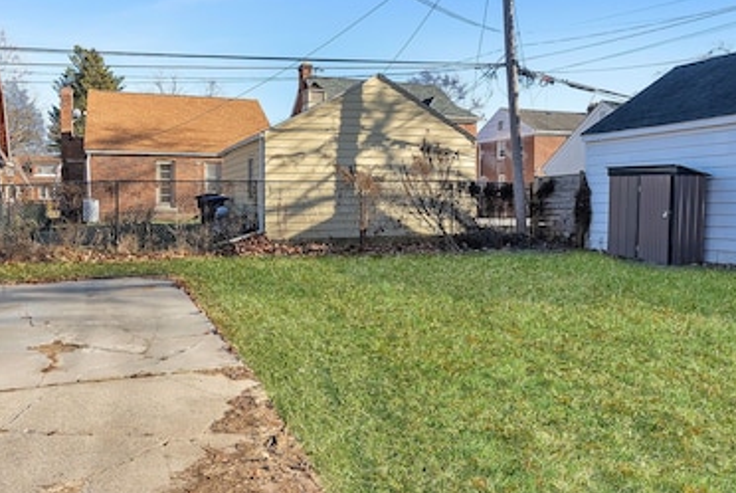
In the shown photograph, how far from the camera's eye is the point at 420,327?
6052 millimetres

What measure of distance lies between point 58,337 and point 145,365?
59.5 inches

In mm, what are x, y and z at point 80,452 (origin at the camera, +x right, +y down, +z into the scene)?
(-1592, 1132, 3223)

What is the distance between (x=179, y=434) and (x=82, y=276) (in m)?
7.52

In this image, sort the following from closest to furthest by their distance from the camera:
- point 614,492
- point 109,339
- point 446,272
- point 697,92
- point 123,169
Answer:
point 614,492 → point 109,339 → point 446,272 → point 697,92 → point 123,169

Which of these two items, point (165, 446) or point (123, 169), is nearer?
point (165, 446)

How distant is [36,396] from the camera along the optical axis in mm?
4068

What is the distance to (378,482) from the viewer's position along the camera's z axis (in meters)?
2.90

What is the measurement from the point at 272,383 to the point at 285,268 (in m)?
6.31

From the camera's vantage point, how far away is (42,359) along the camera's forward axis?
502 cm

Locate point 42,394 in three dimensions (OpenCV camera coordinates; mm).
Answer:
(-2317, 1052, 4116)

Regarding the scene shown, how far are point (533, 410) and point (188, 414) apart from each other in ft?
7.18

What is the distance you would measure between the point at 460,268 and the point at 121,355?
6661mm

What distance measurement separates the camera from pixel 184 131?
1044 inches

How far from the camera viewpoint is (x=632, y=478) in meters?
2.96

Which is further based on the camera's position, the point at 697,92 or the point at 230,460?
the point at 697,92

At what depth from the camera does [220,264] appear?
11.2 m

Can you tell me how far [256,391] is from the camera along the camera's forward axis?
430cm

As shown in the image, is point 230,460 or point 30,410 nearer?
point 230,460

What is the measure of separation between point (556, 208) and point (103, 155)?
18521 mm

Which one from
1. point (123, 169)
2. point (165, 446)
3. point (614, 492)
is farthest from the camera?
point (123, 169)

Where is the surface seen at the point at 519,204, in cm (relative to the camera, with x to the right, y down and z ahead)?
(365, -103, 1461)

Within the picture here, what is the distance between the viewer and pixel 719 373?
4625 mm
